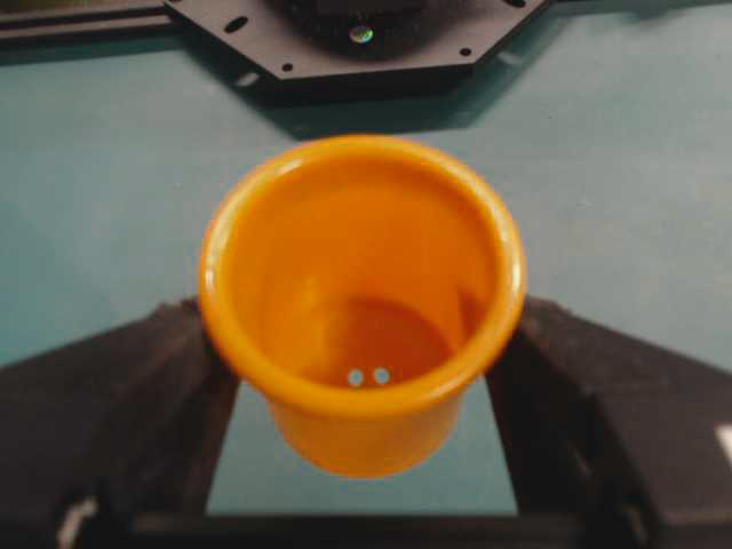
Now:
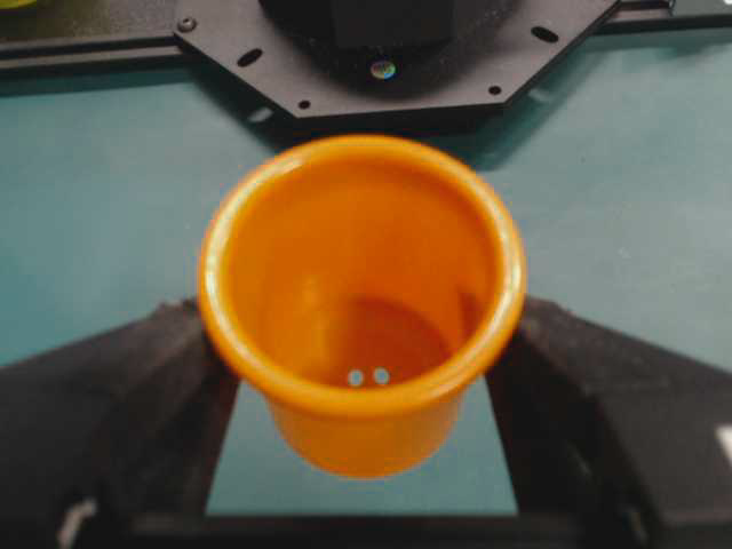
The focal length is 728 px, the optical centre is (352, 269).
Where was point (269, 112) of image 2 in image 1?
[256, 76]
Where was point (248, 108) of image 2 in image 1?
[236, 72]
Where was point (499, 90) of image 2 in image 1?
[469, 52]
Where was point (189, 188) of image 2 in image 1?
[181, 147]
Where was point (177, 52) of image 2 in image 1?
[168, 20]
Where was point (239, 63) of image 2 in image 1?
[226, 30]
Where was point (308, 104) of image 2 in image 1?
[290, 67]
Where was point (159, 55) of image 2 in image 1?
[150, 24]
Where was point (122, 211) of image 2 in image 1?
[119, 169]
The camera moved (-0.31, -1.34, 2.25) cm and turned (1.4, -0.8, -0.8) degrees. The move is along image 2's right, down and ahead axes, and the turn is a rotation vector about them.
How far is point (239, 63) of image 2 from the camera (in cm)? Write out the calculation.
Match in image 1: (226, 30)
Lens distortion: small
Without the rotation = (226, 30) rotated by (-1.4, 0.8, 0.8) degrees = (241, 48)
Shift in y = 48 - 63 = -15 px
Pixels from centre = 48 - 269 = -221 px
Depth = (focal length · move down - pixels from centre · move ahead) / shift = (728 · (-1.34) - (-221) · 2.25) / (-15) = (-975.52 - (-497.25)) / (-15) = -478.27 / (-15) = 31.9 cm
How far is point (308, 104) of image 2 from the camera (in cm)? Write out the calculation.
Match in image 1: (290, 67)
Lens distortion: small
Without the rotation = (290, 67) rotated by (-1.4, 0.8, 0.8) degrees = (303, 85)
Shift in y = 85 - 104 = -19 px
Pixels from centre = 85 - 269 = -184 px
Depth = (focal length · move down - pixels from centre · move ahead) / shift = (728 · (-1.34) - (-184) · 2.25) / (-19) = (-975.52 - (-414)) / (-19) = -561.52 / (-19) = 29.6 cm
